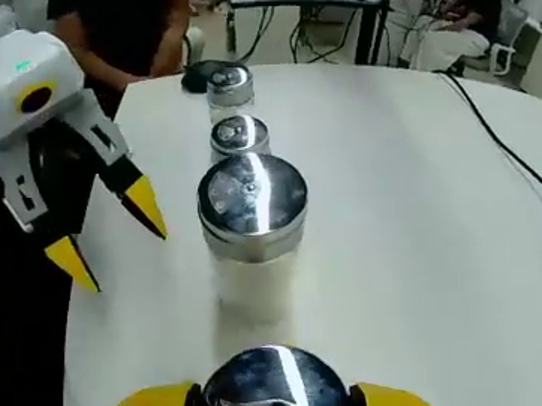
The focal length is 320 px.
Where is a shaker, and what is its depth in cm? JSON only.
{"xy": [237, 134], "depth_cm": 22.1}
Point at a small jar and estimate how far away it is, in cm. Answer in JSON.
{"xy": [229, 92], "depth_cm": 26.6}
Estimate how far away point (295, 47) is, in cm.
174.4
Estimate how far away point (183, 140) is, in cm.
35.0
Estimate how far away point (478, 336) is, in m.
0.229
